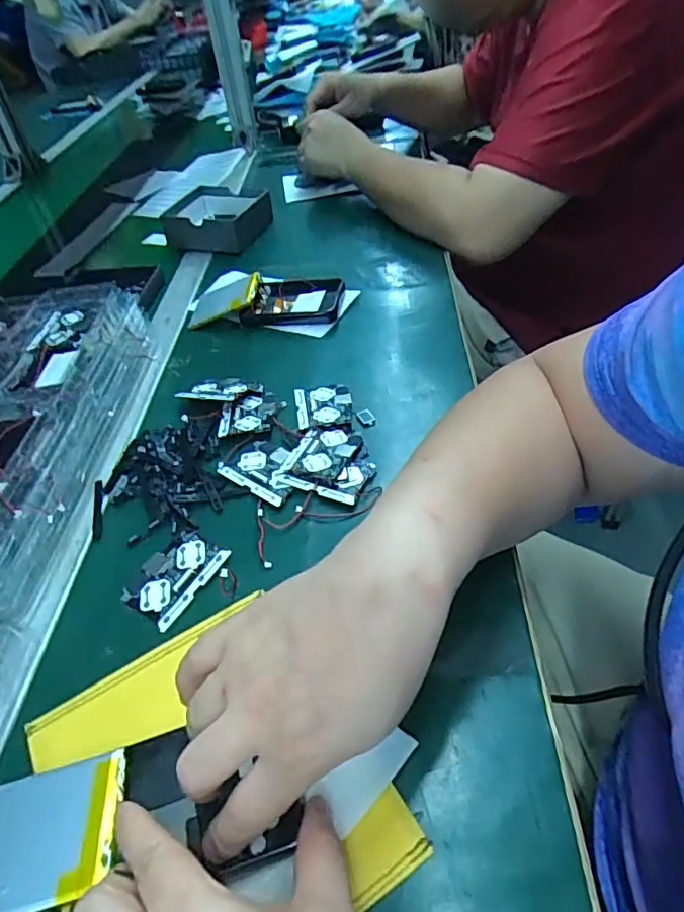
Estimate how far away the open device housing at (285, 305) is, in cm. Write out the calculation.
Opposite edges: (237, 315), (339, 309)
True span ≈ 10.9 cm
Apparent span = √((339 - 237)² + (315 - 309)²) = 102 px
Focal length ≈ 570 px
Distance = focal length × true span / apparent span = 570 × 10.9 / 102 = 60.9 cm
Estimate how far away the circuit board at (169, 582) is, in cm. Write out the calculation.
Opposite edges: (207, 541), (141, 615)
True span ≈ 6.6 cm
Apparent span = √((207 - 141)² + (615 - 541)²) = 99 px
Distance = focal length × true span / apparent span = 570 × 6.6 / 99 = 38.0 cm
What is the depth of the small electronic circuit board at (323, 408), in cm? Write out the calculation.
Opposite edges: (295, 410), (352, 403)
True span ≈ 5.0 cm
Apparent span = √((352 - 295)² + (410 - 403)²) = 57 px
Distance = focal length × true span / apparent span = 570 × 5.0 / 57 = 50.0 cm
